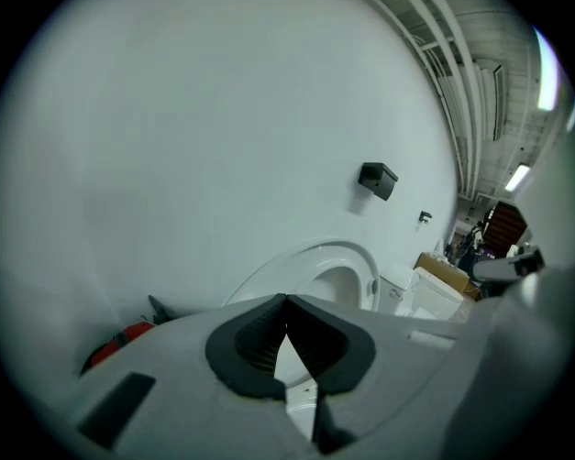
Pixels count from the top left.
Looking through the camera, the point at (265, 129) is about 14.5 inches away.
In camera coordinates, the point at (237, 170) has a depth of 15.2 inches.
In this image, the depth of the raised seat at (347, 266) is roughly 8.9 inches.
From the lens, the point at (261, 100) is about 12.9 inches away.
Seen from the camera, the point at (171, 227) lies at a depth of 14.1 inches.
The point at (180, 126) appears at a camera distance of 10.7 inches.
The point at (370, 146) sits 21.5 inches from the camera.
